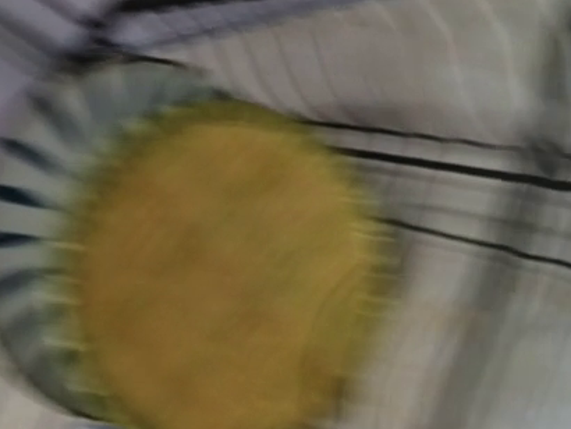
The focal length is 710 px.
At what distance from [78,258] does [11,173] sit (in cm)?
5.8

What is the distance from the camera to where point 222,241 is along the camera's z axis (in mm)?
341

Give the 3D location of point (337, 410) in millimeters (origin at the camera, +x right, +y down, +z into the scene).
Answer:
(29, 106, 379)

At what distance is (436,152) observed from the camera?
413 mm

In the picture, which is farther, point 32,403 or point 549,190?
point 32,403

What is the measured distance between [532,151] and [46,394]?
0.936 feet

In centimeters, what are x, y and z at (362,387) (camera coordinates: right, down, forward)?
(4.2, 9.3, 37.7)

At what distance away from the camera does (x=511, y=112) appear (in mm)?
389

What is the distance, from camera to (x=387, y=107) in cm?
45.2

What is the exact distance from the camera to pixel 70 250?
0.32 metres

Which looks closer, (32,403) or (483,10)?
(483,10)

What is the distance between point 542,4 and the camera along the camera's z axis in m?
0.41

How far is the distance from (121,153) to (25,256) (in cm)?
7.8

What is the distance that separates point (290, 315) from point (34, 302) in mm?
132

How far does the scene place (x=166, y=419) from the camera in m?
0.34

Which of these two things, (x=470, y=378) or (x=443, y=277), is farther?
(x=443, y=277)

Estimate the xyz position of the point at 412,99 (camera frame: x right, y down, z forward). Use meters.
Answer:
(0.080, -0.072, 0.441)

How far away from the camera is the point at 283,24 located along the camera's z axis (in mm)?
570

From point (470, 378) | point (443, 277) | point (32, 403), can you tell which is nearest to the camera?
point (470, 378)

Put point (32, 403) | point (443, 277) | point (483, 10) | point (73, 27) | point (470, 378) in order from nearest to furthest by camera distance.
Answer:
point (470, 378) → point (443, 277) → point (483, 10) → point (32, 403) → point (73, 27)

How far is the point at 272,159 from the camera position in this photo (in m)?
0.35

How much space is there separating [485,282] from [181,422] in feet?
0.55

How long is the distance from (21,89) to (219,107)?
1.899 ft
